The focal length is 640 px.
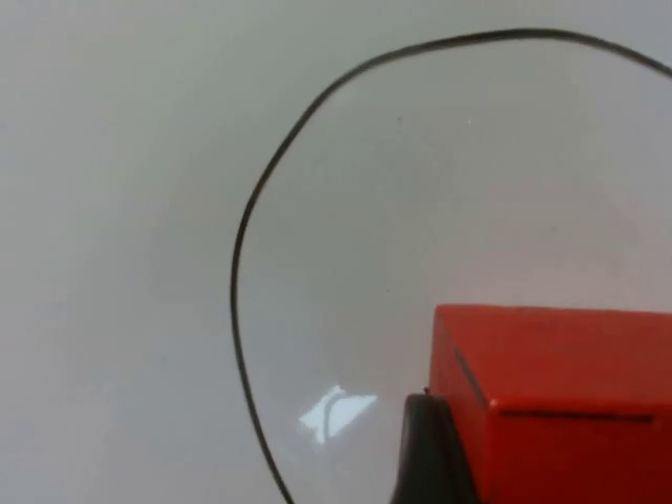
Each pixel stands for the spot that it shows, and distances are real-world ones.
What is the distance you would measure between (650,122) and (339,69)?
6.1 cm

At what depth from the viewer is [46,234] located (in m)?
0.135

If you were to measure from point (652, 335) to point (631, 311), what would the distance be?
2.1 centimetres

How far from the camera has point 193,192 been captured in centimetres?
13.1

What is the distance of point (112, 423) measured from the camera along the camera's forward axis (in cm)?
14.3

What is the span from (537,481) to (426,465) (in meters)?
0.015

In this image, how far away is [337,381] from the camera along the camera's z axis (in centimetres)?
13.8

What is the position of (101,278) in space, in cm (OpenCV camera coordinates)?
(-4.9, 0.2, 13.6)

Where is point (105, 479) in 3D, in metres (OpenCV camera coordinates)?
(-0.052, 0.047, 0.146)

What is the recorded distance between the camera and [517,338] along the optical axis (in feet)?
0.354

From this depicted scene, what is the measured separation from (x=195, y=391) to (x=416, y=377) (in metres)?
0.048

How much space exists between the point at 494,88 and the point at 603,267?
4.2 centimetres

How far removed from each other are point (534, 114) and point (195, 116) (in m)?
0.067

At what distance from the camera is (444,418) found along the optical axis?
0.341ft

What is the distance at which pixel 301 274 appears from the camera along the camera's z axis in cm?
13.4

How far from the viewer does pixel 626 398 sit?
0.082 metres

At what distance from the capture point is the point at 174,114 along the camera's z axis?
0.422 ft

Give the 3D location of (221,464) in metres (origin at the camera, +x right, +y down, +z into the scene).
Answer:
(-0.025, 0.043, 0.144)
